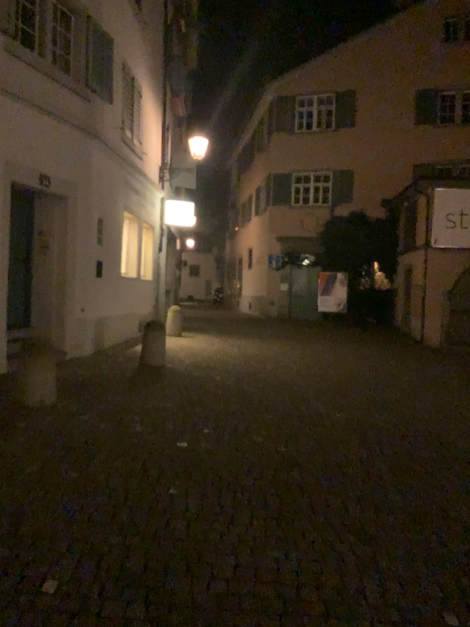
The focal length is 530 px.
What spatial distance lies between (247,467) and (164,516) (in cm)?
103

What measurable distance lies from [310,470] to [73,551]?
198 centimetres

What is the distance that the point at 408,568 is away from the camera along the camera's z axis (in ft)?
9.14

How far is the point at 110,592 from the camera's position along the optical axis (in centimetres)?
239

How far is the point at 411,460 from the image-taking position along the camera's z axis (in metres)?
4.43

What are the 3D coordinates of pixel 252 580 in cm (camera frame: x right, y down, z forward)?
(9, 133, 256)

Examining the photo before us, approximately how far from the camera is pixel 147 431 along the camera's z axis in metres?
4.63

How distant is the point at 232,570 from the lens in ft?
8.64

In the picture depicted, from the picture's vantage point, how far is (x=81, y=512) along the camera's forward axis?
3.10m

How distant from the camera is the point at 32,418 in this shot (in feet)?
15.4

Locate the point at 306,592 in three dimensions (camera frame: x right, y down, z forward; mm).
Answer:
(341, 1354, 2496)

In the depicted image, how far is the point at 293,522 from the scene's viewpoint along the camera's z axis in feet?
10.5

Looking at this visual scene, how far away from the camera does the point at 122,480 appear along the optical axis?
3586 mm

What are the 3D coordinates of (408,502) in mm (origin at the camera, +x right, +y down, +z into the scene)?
(1198, 1340, 3615)
